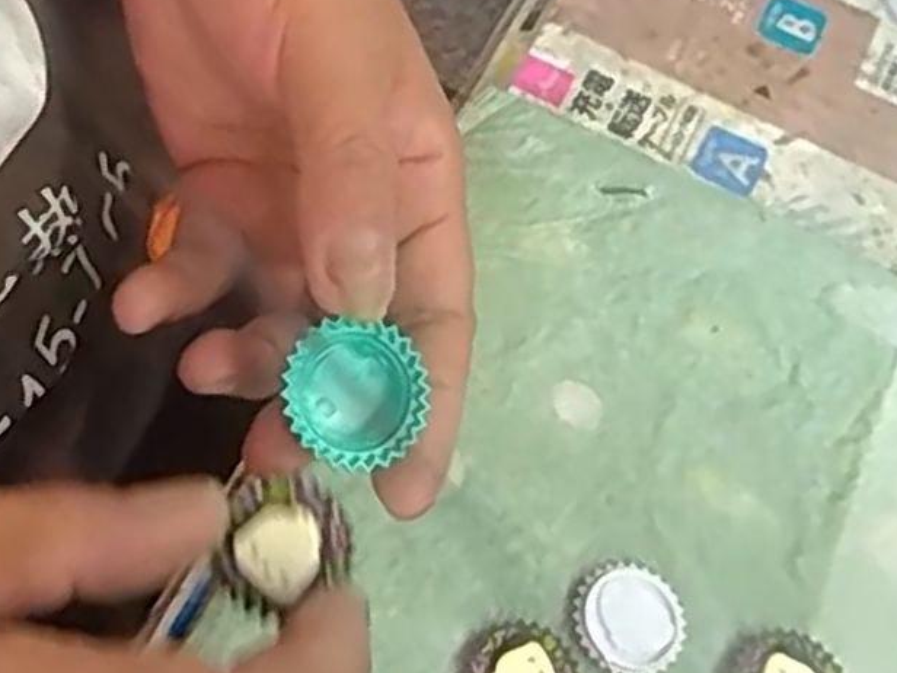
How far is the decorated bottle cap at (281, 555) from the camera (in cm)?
21.8
